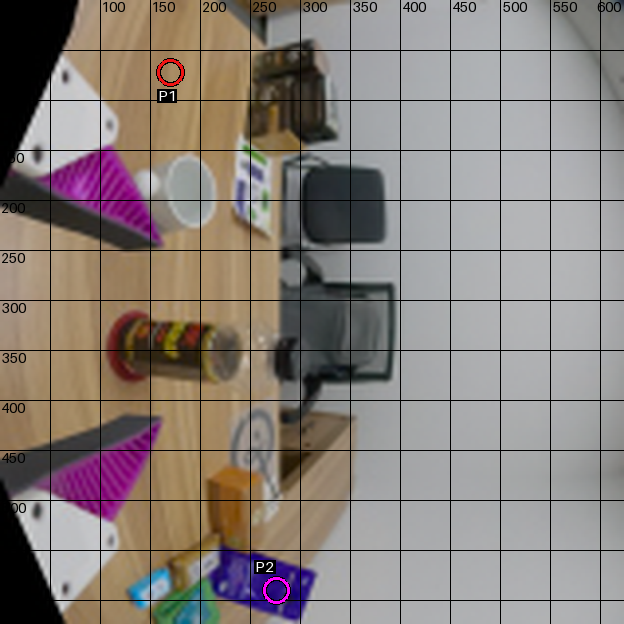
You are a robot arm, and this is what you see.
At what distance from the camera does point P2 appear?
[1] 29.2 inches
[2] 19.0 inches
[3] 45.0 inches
2
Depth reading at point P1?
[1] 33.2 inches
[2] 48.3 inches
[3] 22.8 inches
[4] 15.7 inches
4
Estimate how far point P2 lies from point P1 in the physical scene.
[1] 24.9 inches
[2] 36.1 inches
2
